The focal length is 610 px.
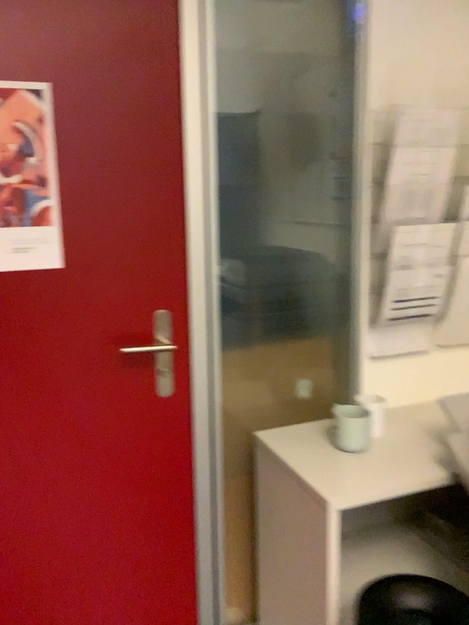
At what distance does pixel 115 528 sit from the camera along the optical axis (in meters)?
1.65

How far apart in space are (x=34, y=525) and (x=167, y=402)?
1.45 ft

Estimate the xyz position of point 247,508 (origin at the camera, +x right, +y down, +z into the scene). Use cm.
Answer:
(4, 61, 194)

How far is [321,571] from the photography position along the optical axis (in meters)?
1.40

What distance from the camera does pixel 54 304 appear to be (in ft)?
4.89

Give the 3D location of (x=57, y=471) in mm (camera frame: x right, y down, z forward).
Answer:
(-444, 398, 1568)

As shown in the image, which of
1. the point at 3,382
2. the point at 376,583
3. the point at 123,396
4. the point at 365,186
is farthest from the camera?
the point at 365,186

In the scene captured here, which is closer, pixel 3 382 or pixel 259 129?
pixel 3 382

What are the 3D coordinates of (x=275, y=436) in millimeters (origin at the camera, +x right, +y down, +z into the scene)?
(115, 344, 1715)

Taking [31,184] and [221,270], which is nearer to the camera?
[31,184]

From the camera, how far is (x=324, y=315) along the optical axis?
6.43ft

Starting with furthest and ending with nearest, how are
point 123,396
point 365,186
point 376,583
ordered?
point 365,186
point 123,396
point 376,583

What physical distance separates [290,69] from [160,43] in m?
0.51

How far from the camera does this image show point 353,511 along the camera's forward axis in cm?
186

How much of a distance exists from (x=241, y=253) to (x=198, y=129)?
393 mm

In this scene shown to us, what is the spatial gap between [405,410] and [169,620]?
90cm

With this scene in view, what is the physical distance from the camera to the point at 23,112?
1.38 metres

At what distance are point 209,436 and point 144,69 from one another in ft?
3.23

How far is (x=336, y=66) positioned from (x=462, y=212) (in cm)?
57

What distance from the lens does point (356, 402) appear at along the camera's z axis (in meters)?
1.82

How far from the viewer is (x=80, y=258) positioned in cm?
149

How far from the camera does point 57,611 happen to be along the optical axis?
163 centimetres

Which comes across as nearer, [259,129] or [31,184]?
[31,184]
